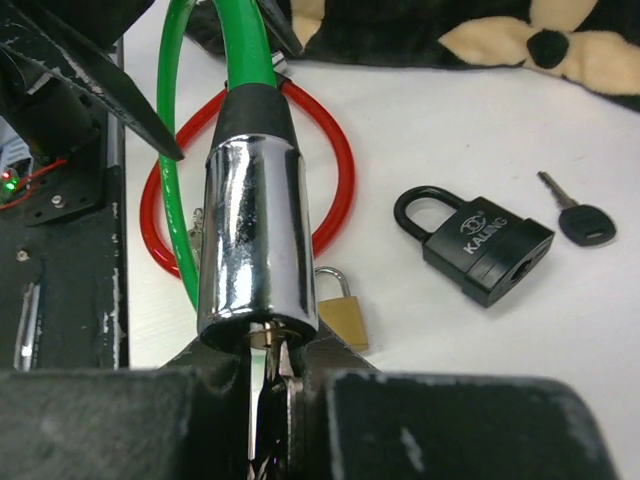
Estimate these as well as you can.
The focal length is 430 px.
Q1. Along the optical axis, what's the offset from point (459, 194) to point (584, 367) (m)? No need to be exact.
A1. -0.07 metres

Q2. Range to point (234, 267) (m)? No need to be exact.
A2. 0.08 metres

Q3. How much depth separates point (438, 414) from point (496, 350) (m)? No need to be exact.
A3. 0.21 metres

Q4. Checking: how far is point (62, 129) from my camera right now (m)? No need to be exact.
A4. 0.35 metres

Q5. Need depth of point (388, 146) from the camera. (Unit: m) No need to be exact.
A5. 0.34 metres

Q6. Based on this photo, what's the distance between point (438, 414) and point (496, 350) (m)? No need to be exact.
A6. 0.23 metres

